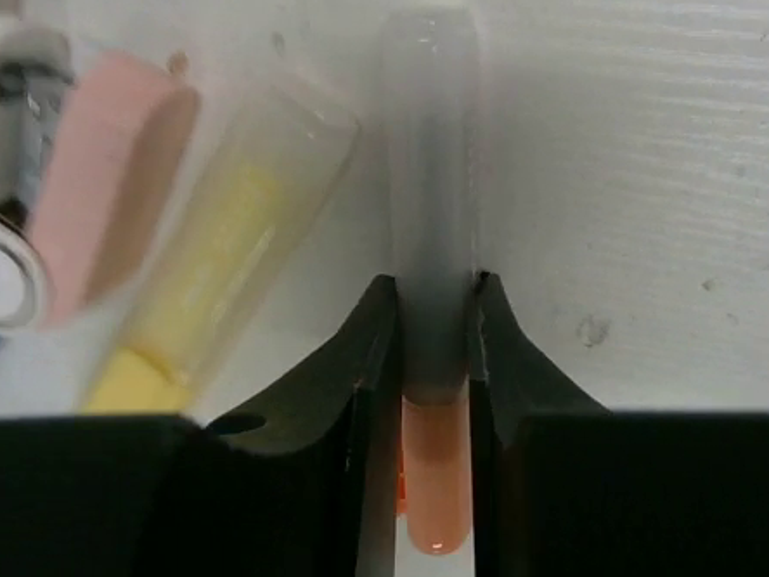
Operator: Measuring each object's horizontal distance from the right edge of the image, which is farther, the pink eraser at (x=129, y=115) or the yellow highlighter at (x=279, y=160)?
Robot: The pink eraser.
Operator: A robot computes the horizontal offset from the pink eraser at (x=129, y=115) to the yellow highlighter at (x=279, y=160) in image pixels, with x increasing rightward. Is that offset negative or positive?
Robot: Positive.
